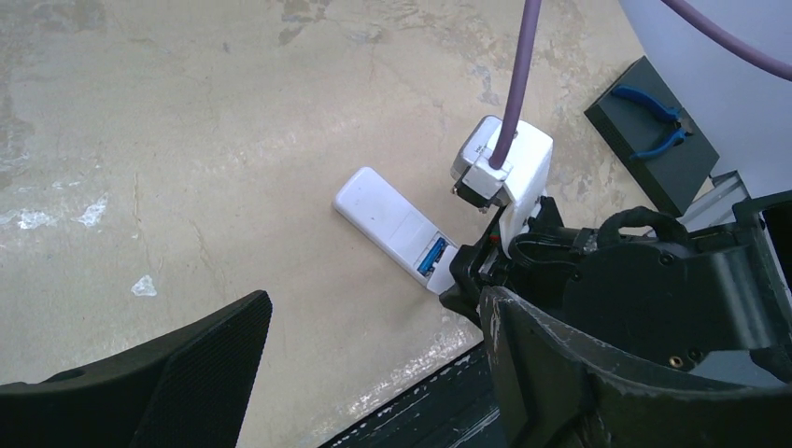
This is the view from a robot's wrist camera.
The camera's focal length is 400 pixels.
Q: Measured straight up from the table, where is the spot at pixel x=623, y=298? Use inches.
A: 9.8in
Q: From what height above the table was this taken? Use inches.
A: 14.5in
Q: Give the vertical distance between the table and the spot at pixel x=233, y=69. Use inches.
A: 0.0in
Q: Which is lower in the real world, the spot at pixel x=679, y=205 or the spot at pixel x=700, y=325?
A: The spot at pixel x=679, y=205
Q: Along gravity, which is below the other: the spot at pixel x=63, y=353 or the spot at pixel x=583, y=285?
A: The spot at pixel x=63, y=353
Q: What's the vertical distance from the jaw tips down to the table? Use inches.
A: 8.9in
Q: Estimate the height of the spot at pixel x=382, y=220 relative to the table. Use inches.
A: 0.7in
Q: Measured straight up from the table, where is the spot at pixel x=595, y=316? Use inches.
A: 9.3in
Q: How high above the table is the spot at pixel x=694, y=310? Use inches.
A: 10.7in
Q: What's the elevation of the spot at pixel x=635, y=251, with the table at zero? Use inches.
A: 10.2in
